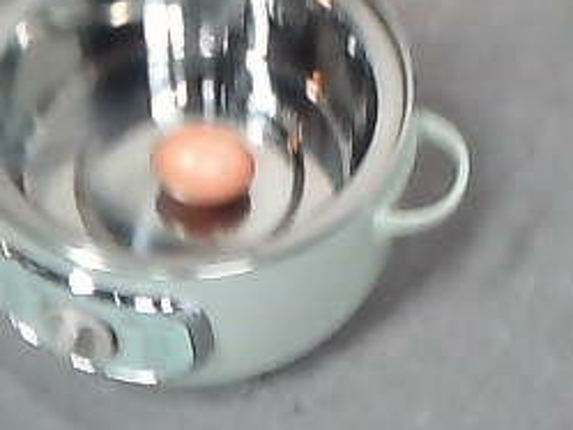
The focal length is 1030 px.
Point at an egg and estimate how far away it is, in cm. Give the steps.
Location: (199, 159)
Edge pixels: (153, 164), (254, 164)
Size in the image = 254 - 153 = 101 px
Actual size ≈ 5.6 cm
Distance = focal length × actual size / size in the image = 1030 × 5.6 / 101 = 57.1 cm
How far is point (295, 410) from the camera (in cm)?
57.0
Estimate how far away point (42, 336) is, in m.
0.514
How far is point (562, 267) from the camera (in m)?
0.637
